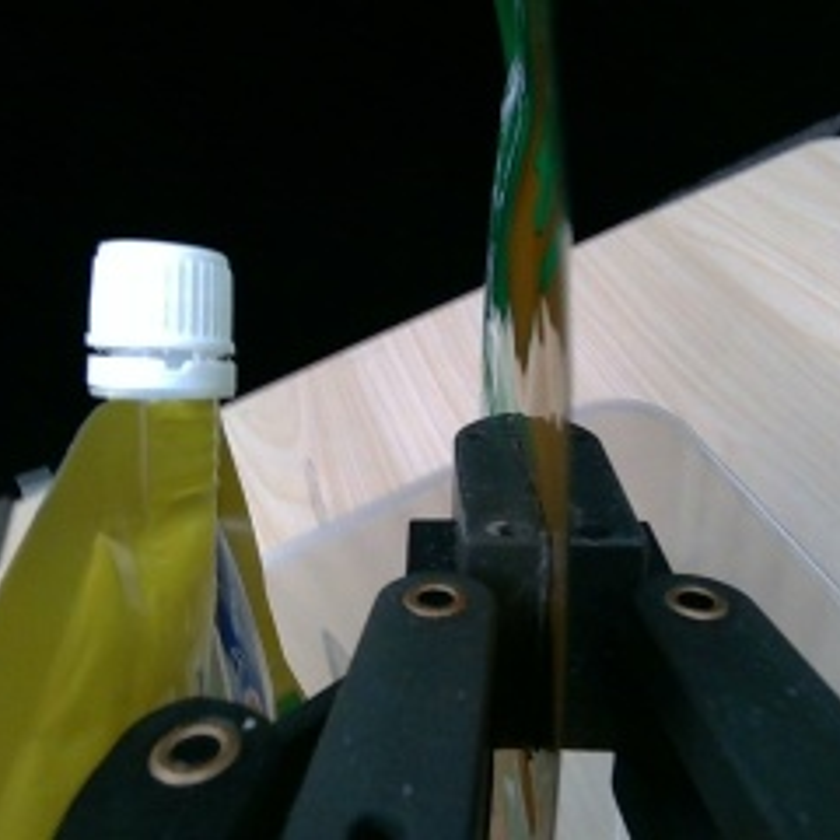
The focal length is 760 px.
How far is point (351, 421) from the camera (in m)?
0.375
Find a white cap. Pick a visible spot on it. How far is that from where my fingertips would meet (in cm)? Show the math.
Where the fingertips would meet: at (503, 464), depth ≈ 11.2 cm
White cap: at (159, 337), depth ≈ 10.4 cm
Ahead = object depth - fingertip depth = 10.4 - 11.2 = -0.8 cm
Right of the fingertips ≈ -4.8 cm
Down from the fingertips ≈ -1.8 cm
Total distance = √(ahead² + right² + down²) = √((-0.8)² + (-4.8)² + (-1.8)²) = 5.2 cm
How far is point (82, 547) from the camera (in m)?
0.075
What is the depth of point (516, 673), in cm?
7.8
